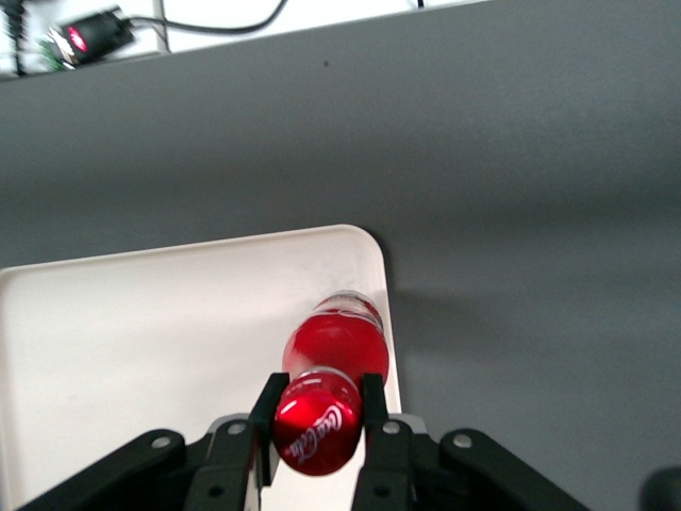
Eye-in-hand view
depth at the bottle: 7 inches
